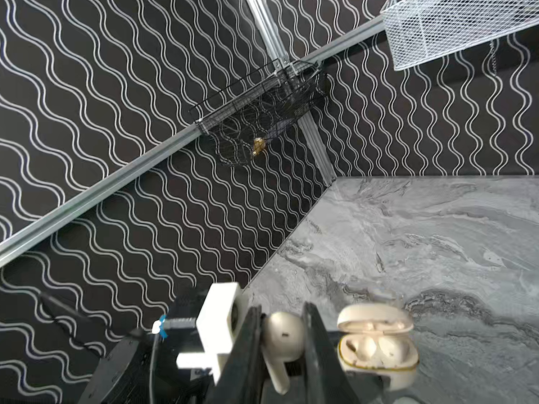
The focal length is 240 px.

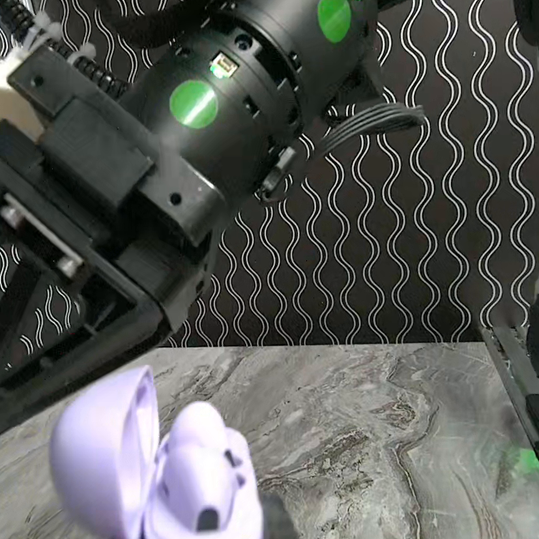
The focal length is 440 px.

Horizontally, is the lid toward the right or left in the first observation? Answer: right
